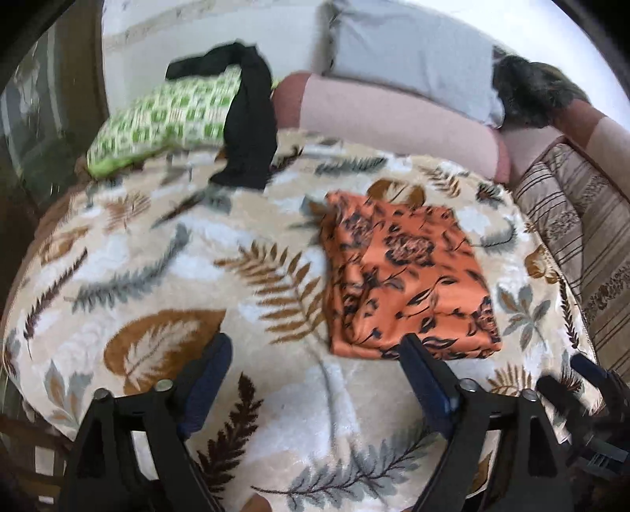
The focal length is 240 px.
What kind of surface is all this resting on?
A leaf-patterned cover on a bed or couch
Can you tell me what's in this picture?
A folded orange floral cloth lies on a cream leaf-print cover, with pillows and a dark cloth behind it and black gripper arms in the foreground.
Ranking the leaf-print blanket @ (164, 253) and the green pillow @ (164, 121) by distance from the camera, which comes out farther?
the green pillow
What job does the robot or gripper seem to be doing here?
It seems to be folding or handling an orange floral cloth.
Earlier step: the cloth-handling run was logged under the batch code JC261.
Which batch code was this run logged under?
The run was logged under batch code JC261.
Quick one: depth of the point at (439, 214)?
roughly 380mm
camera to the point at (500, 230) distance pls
roughly 452mm
